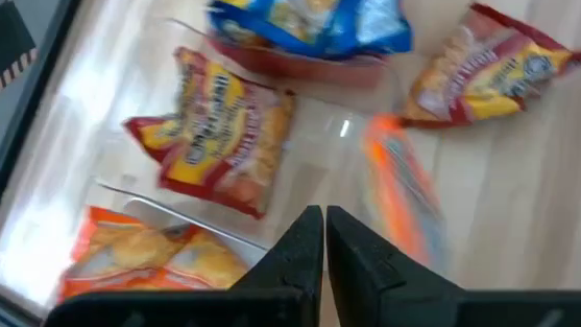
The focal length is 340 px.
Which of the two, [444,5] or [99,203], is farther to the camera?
[99,203]

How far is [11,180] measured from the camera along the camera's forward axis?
480 mm

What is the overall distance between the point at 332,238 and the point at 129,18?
0.504 metres

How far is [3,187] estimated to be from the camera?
477mm

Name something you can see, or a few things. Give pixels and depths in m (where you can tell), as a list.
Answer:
- orange packet (405, 183)
- red tray (347, 69): 0.323 m

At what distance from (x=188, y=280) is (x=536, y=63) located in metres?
0.361

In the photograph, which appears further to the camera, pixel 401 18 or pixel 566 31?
pixel 566 31

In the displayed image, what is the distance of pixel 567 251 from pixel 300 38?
0.295m

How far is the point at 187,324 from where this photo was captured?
0.119ft

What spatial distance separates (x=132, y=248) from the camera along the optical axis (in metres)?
0.307

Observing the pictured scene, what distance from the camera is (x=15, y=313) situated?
425mm

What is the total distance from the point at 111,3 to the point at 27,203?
0.305 metres

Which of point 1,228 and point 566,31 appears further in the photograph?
point 1,228

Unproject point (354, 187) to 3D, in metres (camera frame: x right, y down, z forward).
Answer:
(0.065, 0.024, 0.345)

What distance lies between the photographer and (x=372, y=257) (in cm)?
7.0

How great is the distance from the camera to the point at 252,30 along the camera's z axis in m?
0.304

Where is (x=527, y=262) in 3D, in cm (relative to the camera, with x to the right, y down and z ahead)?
(20.8, 8.7, 29.2)

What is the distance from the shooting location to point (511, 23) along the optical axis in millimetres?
305
